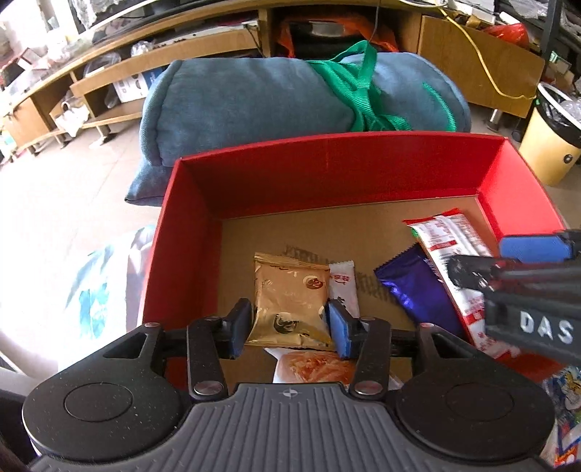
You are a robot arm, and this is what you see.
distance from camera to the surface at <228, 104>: 0.195 m
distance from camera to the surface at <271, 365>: 0.164 m
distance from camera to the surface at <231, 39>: 0.505 m
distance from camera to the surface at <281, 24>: 0.539 m
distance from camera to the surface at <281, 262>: 0.149 m
